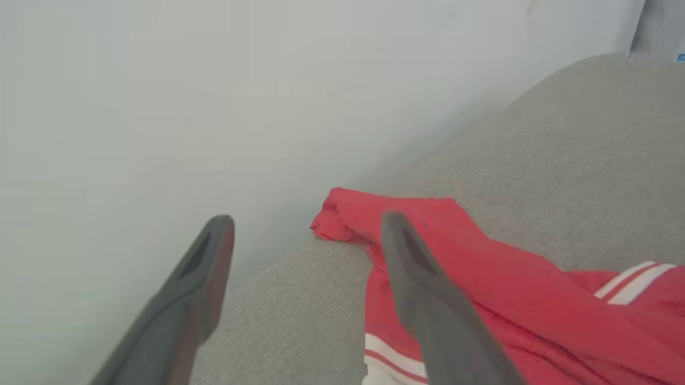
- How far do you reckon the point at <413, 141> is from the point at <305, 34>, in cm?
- 23.9 centimetres
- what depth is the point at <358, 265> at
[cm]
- That's 31.7 centimetres.
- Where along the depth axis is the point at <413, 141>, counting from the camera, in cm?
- The camera is 56.0 centimetres from the point at <413, 141>.
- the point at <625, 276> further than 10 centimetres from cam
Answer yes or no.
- Yes
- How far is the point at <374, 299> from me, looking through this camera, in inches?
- 11.2 inches.
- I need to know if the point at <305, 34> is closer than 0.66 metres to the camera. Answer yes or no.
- Yes
